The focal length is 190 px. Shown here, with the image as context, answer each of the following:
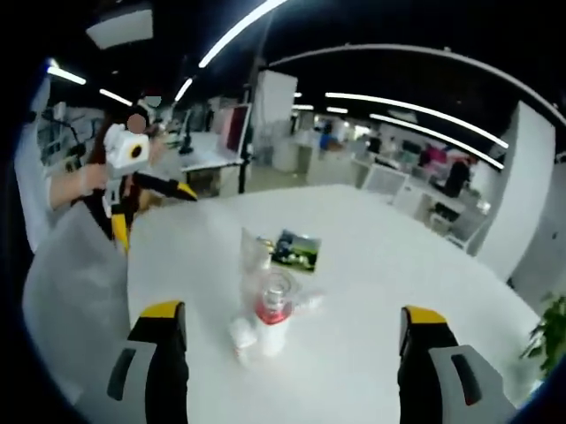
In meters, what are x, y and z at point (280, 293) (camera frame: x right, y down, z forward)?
(-0.012, 0.071, 0.175)

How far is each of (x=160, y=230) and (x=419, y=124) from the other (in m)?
4.398

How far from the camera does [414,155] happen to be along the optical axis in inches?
121.60

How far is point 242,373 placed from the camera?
20.4 cm

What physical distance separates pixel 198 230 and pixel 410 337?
542mm

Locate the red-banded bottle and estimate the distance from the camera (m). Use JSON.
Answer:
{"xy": [271, 322], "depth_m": 0.187}

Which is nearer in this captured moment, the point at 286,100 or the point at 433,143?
the point at 433,143

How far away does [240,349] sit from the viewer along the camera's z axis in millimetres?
198

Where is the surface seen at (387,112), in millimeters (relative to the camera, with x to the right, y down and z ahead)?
(2049, -2362, 3203)

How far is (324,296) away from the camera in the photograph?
37.4 cm

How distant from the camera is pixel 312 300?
1.177 ft

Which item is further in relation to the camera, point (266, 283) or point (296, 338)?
point (296, 338)

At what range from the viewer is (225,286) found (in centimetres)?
34.9

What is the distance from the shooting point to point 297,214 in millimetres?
695

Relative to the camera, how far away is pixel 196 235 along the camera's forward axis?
475 millimetres

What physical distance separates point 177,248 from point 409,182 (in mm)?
2560

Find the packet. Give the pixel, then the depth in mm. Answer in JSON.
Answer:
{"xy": [296, 250], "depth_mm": 495}

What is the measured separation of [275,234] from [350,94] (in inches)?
167.26

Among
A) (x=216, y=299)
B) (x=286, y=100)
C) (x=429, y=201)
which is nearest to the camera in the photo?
(x=216, y=299)
